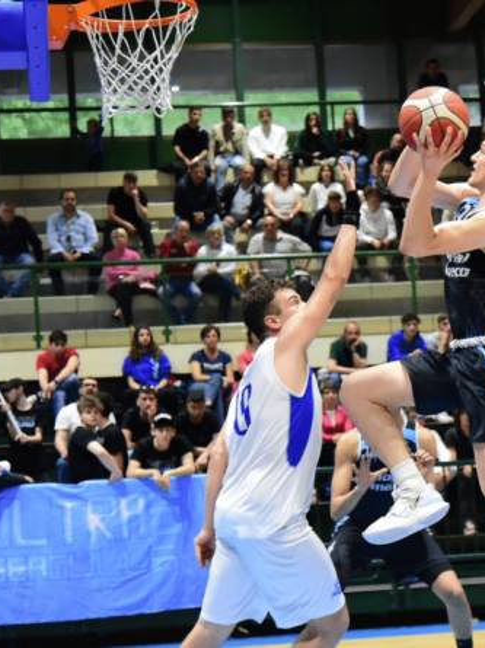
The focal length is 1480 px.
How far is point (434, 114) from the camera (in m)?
6.828
